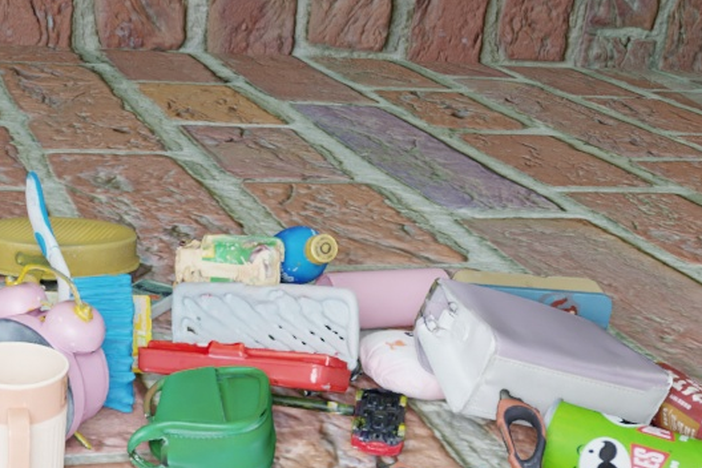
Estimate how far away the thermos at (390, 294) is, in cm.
138.0
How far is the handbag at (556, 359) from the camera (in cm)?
114.1
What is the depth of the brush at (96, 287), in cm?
119.2
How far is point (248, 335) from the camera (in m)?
1.091
